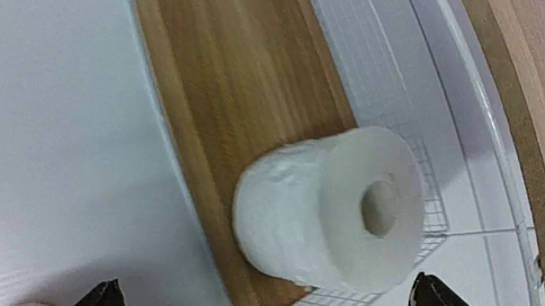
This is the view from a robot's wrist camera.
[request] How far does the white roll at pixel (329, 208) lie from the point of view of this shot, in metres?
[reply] 0.222 metres
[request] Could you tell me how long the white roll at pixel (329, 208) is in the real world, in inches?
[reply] 5.6 inches
